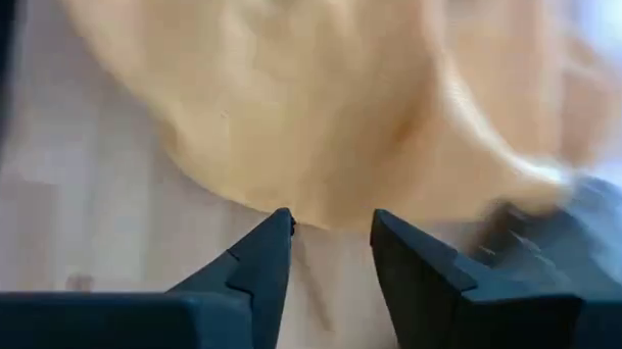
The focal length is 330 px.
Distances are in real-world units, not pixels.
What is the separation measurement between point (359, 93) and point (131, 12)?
6.91 inches

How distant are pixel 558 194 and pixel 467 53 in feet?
0.403

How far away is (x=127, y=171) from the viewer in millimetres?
233

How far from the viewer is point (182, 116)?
0.237 m

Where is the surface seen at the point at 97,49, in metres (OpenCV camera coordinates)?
(-0.153, -0.090, 0.235)

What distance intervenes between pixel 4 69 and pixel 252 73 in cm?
17.4

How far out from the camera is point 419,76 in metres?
0.240

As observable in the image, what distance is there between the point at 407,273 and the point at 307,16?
0.716 feet

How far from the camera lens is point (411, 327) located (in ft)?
0.253

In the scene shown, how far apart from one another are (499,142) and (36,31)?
343mm

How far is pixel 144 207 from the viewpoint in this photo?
0.765 feet

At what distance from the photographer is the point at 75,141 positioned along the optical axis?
232 mm

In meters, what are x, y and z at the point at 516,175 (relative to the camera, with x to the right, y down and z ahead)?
(0.146, 0.000, 0.235)

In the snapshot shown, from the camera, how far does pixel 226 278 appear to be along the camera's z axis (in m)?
0.063

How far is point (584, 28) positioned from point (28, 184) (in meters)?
0.428

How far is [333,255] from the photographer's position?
23.8 cm

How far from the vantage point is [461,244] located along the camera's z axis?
0.245 m

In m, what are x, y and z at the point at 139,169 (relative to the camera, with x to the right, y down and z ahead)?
(-0.122, -0.003, 0.234)
